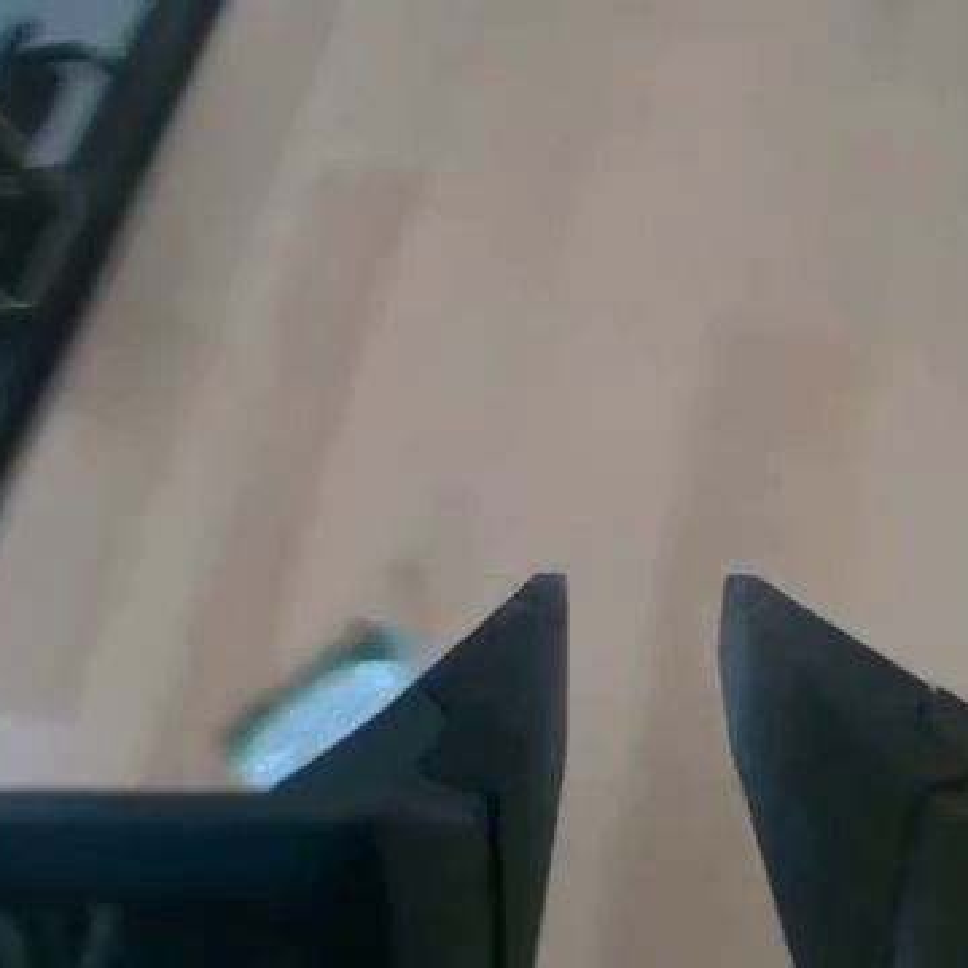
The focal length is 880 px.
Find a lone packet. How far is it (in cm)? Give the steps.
Position in the image: (315, 705)
Opposite edges: (228, 774), (409, 635)
Size in pixels = sqrt((409 - 228)^2 + (774 - 635)^2) = 228 px
Physical size ≈ 5.2 cm
Depth = focal length * physical size / size in pixels = 880 * 5.2 / 228 = 20.1 cm
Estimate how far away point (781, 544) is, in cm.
21.4
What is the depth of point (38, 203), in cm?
24.9
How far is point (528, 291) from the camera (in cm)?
25.1
